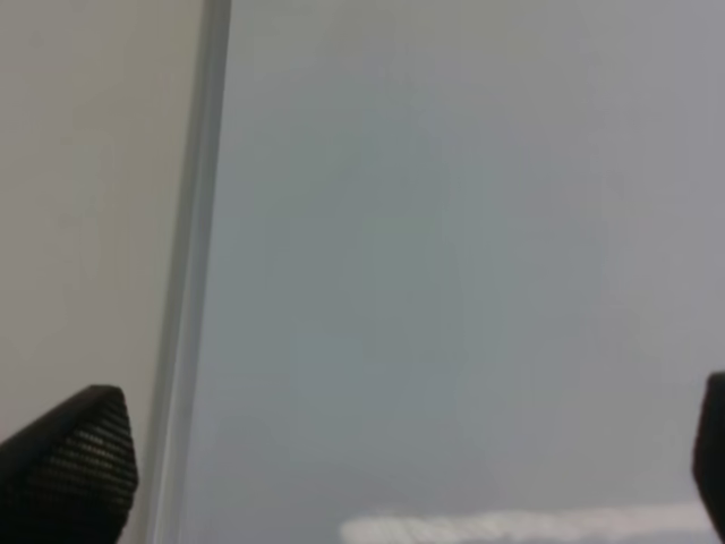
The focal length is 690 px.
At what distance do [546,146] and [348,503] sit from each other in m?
0.26

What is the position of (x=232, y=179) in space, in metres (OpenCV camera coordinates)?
(-0.086, -0.060, 0.464)

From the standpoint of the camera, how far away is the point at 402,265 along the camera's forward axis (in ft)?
1.41

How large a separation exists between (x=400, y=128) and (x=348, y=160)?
0.140 ft

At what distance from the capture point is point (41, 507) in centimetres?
9.6

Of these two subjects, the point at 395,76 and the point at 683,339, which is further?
the point at 395,76

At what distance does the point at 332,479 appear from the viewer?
1.242 feet

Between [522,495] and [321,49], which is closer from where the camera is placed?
[522,495]

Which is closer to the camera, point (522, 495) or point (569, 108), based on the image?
point (522, 495)

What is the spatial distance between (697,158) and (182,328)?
1.123 ft

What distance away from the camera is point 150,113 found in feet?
1.55

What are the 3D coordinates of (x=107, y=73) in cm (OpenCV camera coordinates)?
(-16.3, -12.5, 44.5)

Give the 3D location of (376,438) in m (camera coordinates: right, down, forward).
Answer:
(0.009, 0.095, 0.386)

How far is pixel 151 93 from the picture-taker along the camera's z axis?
0.48 m

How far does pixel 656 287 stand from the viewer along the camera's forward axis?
0.41 m

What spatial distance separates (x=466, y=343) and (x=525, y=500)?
90 millimetres

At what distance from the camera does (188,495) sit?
379mm

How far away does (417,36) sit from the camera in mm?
507

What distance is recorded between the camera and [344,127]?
476 millimetres

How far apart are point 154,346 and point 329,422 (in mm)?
120

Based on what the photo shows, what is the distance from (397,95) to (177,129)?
0.16m
